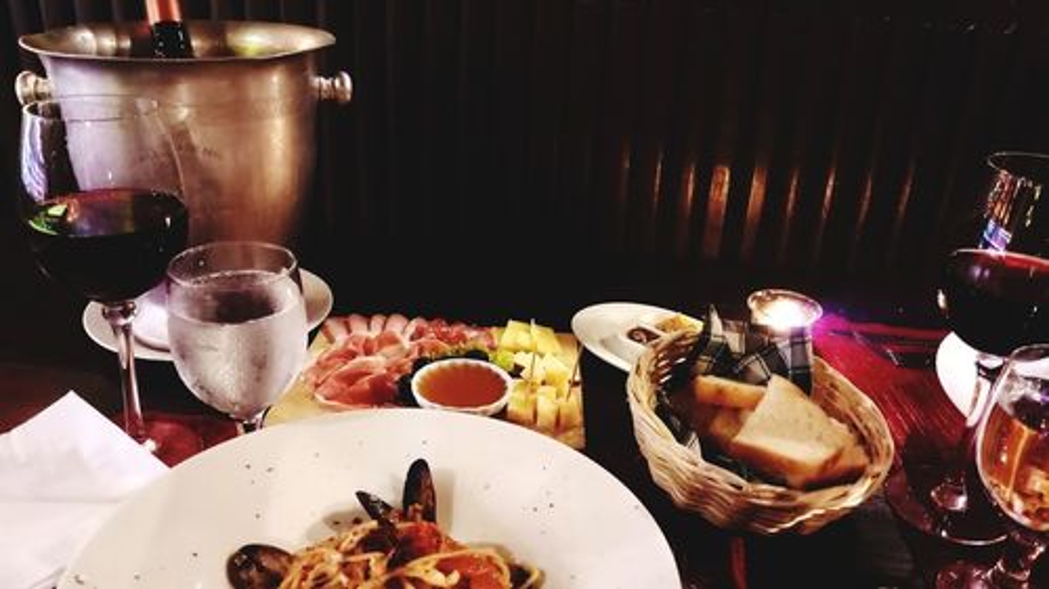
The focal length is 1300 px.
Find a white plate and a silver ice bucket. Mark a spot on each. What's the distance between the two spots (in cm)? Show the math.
White plate: at (158, 346), depth ≈ 99.5 cm
Silver ice bucket: at (217, 110), depth ≈ 100.5 cm
Difference across the image ≈ 18.8 cm
Depth difference = 100.5 − 99.5 = 1.0 cm
Total distance = √(difference across the image² + depth difference²) = √(18.8² + 1.0²) = 18.8 cm
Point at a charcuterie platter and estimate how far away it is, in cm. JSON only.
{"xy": [420, 342], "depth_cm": 108.6}
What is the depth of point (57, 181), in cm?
84.8
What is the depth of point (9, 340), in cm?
101.2
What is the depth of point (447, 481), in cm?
85.0
